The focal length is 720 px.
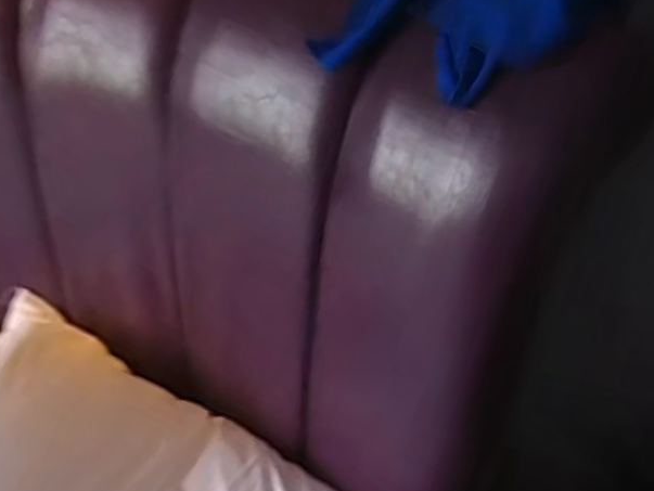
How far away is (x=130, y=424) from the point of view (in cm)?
82.3

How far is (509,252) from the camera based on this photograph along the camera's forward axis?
0.82 metres

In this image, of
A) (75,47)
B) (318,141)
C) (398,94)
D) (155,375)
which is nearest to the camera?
(398,94)

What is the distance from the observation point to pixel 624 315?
876mm

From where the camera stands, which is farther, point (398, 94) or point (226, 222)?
point (226, 222)

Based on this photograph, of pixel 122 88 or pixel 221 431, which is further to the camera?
pixel 221 431

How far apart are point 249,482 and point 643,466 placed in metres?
0.57

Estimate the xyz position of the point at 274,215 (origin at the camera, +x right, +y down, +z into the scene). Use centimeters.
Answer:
(-5.2, -3.1, 72.8)

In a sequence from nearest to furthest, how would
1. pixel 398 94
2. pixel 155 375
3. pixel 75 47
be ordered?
pixel 398 94
pixel 75 47
pixel 155 375

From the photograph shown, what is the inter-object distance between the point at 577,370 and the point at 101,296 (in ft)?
2.02

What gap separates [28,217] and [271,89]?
446 millimetres

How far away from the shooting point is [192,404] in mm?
884

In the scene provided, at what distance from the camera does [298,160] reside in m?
0.66

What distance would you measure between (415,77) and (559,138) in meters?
0.21

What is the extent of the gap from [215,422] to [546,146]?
488 mm

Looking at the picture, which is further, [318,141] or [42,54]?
[42,54]

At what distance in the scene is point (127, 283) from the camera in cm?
85.2

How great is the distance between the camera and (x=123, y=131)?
0.74m

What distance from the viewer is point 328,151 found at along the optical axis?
64.4 cm

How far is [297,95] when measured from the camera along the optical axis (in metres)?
0.59

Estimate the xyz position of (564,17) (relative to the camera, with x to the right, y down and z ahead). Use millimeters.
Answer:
(178, -171, 528)

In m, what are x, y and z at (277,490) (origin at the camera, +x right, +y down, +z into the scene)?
(-0.051, 0.252, 0.751)

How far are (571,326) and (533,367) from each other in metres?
0.09
